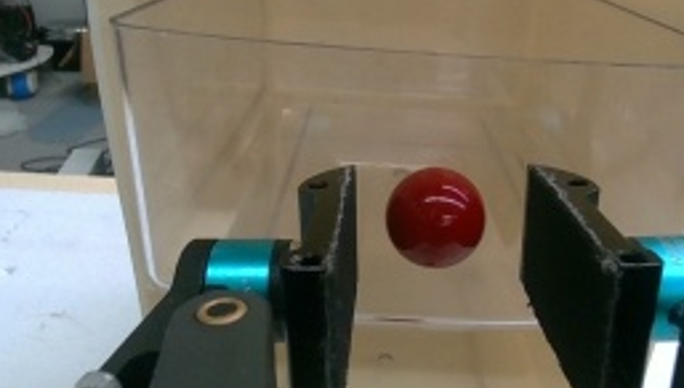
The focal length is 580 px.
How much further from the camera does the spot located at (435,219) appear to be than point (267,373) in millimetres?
49 mm.
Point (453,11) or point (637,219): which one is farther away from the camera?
Point (453,11).
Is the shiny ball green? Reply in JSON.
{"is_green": false, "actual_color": "red"}
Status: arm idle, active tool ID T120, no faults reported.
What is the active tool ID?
T120
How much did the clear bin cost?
Can't tell from the photo.
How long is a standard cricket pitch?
A standard cricket pitch is 22 yards long, or about 20 metres.
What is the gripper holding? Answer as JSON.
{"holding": null}
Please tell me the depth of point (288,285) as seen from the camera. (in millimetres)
75 mm.
